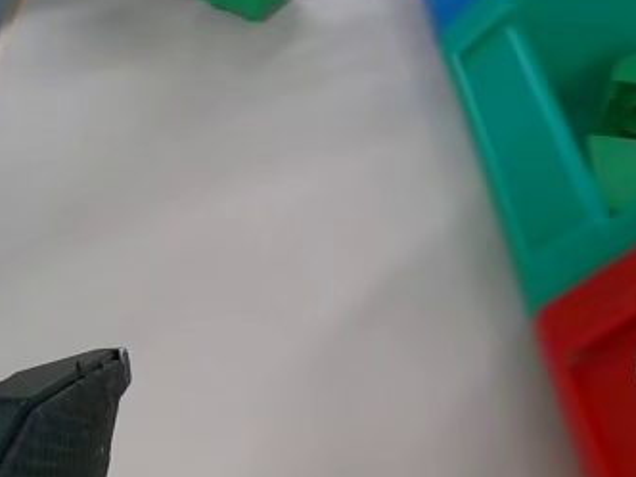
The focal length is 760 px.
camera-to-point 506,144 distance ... 22 centimeters.
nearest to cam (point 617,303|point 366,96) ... Point 617,303.
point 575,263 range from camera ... 18 centimeters.
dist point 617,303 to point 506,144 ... 7 centimeters.
